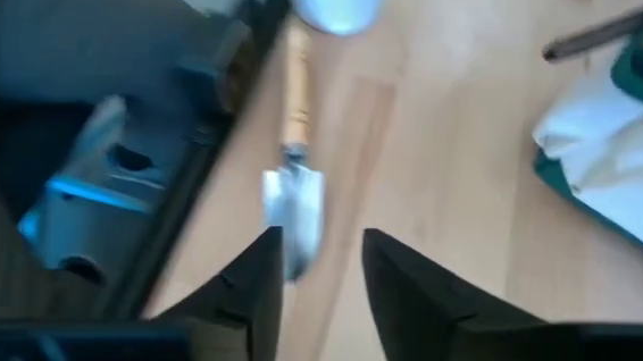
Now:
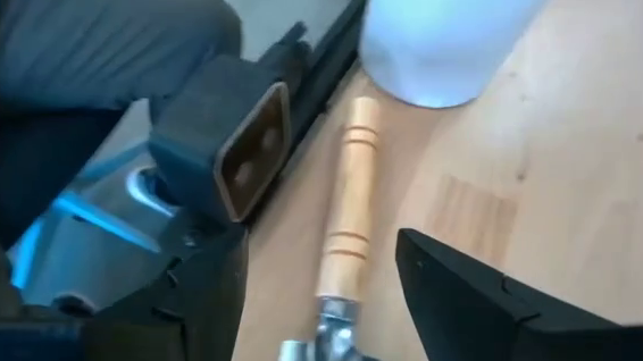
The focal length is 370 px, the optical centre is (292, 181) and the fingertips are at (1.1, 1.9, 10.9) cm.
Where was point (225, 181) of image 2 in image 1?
[225, 84]
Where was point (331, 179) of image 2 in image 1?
[283, 86]
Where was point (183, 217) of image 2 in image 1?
[194, 117]
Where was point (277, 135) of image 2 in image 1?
[248, 60]
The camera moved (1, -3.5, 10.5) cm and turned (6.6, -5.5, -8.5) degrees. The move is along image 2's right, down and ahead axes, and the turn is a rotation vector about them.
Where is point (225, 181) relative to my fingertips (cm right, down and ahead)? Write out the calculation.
In image 1: (225, 84)
Lens distortion: small
Without the rotation = (225, 84) rotated by (-6.6, 5.5, 8.5) degrees = (274, 123)
Shift in y = 123 - 181 = -58 px
Pixels from centre = 123 - 181 = -58 px
Depth = (focal length * move down - pixels from centre * move ahead) / shift = (370 * (-3.5) - (-58) * 10.5) / (-58) = (-1295 - (-609)) / (-58) = -686 / (-58) = 11.8 cm
Right of the camera = (x - centre x) * depth / focal length = (225 - 292) * 11.8 / 370 = -2.1 cm
Down from the camera = (y - centre y) * depth / focal length = (181 - 181) * 11.8 / 370 = 0.0 cm
Offset = (right, down, depth) - fingertips = (-2.1, 0.0, 11.8) - (1.1, 1.9, 10.9) = (-3.2, -1.9, 0.9) cm
Between the fingers? no
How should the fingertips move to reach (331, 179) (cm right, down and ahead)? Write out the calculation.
In image 1: (283, 86)
Lens distortion: small
Without the rotation = (283, 86) rotated by (-6.6, 5.5, 8.5) degrees = (329, 132)
Shift in y = 132 - 179 = -47 px
Pixels from centre = 132 - 181 = -49 px
Depth = (focal length * move down - pixels from centre * move ahead) / shift = (370 * (-3.5) - (-49) * 10.5) / (-47) = (-1295 - (-514.5)) / (-47) = -780.5 / (-47) = 16.6 cm
Right of the camera = (x - centre x) * depth / focal length = (331 - 292) * 16.6 / 370 = 1.7 cm
Down from the camera = (y - centre y) * depth / focal length = (179 - 181) * 16.6 / 370 = -0.1 cm
Offset = (right, down, depth) - fingertips = (1.7, -0.1, 16.6) - (1.1, 1.9, 10.9) = (0.6, -2.0, 5.7) cm
Between the fingers? no
